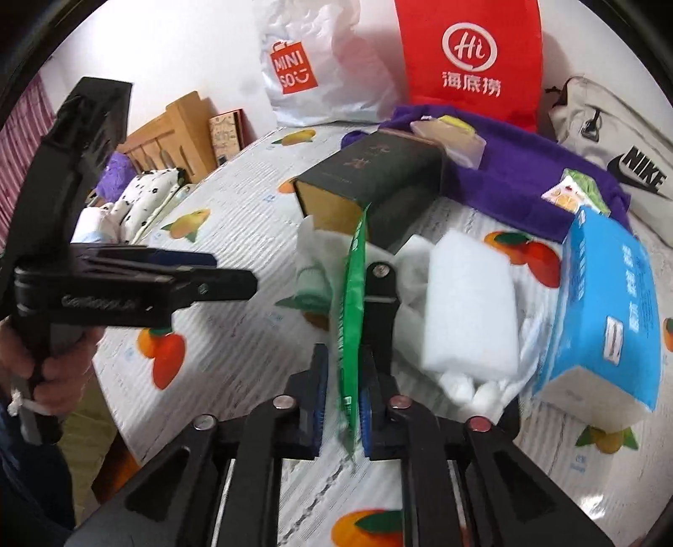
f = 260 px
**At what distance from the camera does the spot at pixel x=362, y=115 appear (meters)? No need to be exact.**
0.37 meters.

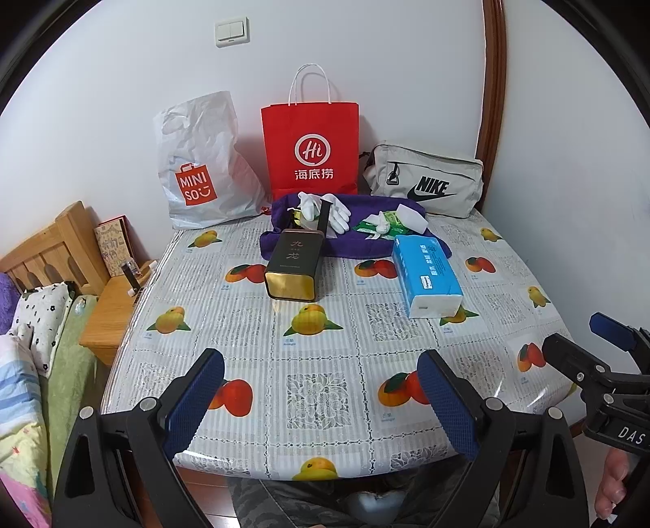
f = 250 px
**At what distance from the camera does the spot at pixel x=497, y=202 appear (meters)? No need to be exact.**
0.69 meters.

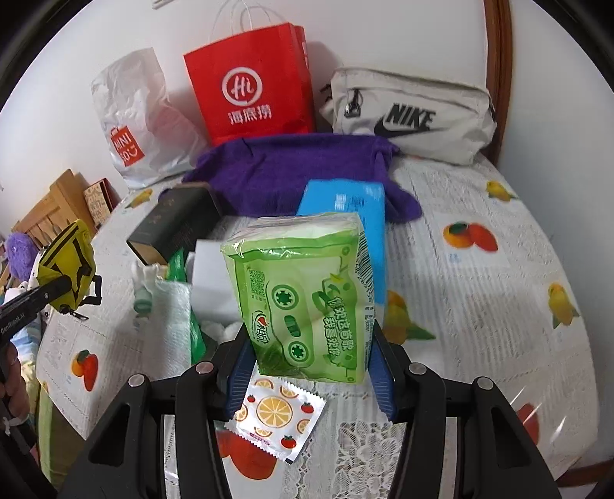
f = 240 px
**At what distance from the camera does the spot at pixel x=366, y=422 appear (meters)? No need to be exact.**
0.14 meters.

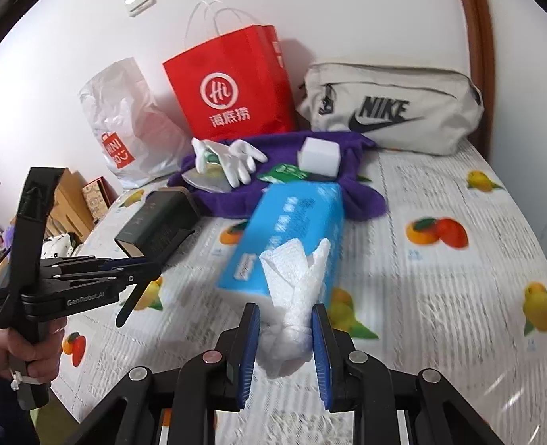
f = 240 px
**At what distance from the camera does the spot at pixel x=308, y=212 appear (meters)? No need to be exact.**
0.24 meters.

